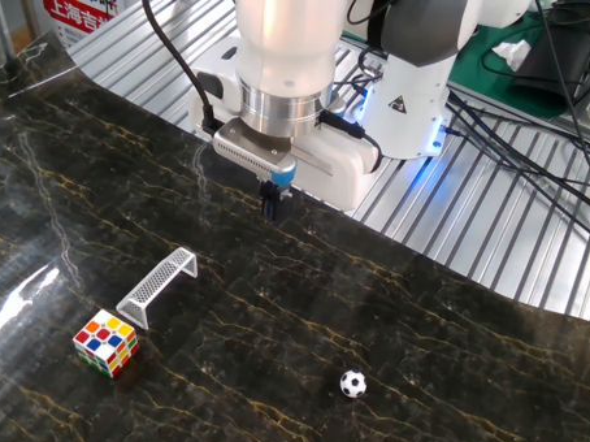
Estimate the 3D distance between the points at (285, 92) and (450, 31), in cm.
14.1
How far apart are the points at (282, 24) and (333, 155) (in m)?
0.138
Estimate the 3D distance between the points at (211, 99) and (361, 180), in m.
0.162
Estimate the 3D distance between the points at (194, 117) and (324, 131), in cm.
14.8
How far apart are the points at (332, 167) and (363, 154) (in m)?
0.032
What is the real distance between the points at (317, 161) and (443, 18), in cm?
16.8
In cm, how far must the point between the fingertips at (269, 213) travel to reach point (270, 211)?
2.2
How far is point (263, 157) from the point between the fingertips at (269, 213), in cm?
10.9
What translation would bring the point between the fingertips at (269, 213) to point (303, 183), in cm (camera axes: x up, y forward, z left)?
2.6, -10.1, -4.0
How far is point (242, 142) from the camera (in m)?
0.591
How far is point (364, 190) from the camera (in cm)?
57.7
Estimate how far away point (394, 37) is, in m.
0.484
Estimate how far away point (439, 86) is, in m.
1.018
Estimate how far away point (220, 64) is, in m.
0.526
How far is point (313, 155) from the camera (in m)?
0.546
